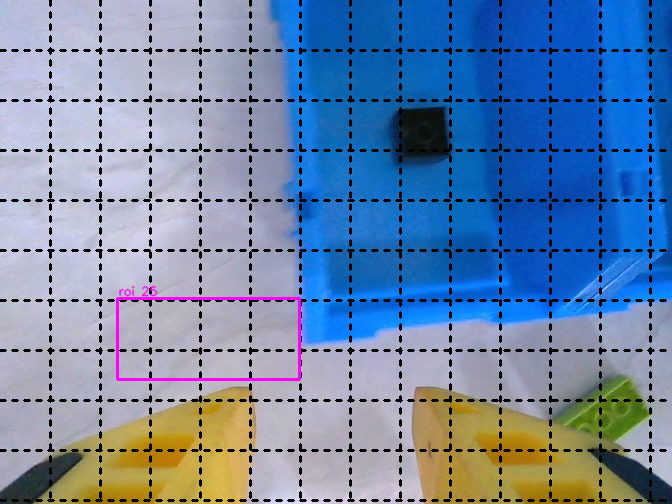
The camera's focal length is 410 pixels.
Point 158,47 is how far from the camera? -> roughly 26.9 centimeters
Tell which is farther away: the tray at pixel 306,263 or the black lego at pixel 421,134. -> the black lego
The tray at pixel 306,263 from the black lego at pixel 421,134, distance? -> roughly 14.1 centimeters
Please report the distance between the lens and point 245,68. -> roughly 27.5 centimeters
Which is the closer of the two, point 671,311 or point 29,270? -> point 29,270
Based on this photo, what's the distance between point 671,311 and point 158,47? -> roughly 40.9 centimeters
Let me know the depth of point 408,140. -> roughly 26.0 centimeters
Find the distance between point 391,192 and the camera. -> roughly 28.0 centimeters
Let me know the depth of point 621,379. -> roughly 28.5 centimeters
